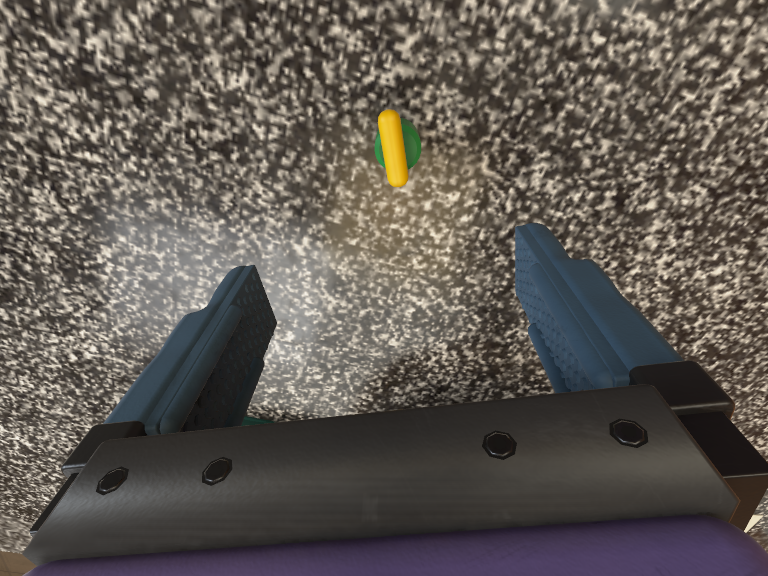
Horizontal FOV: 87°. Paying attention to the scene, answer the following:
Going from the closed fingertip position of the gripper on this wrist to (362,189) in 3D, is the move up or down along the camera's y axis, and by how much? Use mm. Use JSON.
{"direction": "up", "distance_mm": 92}

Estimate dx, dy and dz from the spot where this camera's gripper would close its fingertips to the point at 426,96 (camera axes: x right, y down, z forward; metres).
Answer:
(0.036, -0.162, 0.196)

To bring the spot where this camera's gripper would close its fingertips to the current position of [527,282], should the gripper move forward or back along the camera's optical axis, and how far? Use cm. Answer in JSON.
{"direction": "back", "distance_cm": 2.0}

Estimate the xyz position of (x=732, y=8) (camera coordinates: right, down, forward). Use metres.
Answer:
(0.270, -0.217, 0.313)

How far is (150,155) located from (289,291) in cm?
18.8

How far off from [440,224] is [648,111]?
20.4cm

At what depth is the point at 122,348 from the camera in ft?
1.665

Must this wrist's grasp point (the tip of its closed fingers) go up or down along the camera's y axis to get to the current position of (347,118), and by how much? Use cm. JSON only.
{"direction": "up", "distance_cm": 14.7}

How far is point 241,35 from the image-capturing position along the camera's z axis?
32.7cm

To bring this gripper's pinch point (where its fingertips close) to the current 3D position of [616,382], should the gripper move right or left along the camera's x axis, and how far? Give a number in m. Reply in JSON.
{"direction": "right", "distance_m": 0.044}

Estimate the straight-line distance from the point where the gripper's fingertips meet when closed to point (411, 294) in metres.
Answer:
0.307

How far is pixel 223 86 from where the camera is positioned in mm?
347

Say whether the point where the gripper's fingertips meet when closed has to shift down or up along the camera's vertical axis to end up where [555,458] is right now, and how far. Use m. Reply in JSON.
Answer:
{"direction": "down", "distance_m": 0.027}

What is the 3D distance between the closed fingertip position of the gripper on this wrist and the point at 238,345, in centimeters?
5.8

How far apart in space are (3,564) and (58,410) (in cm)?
364.2

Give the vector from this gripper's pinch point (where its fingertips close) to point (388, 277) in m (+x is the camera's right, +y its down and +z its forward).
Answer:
(0.004, -0.008, 0.293)

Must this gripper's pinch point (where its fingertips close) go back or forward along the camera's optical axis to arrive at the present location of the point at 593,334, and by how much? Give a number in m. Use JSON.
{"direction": "back", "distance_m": 0.065}

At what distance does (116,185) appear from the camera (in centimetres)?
39.5

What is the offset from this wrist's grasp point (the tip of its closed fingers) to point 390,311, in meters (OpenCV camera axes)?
(0.006, 0.031, 0.318)

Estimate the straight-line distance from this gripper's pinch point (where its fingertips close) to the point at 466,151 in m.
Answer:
0.263
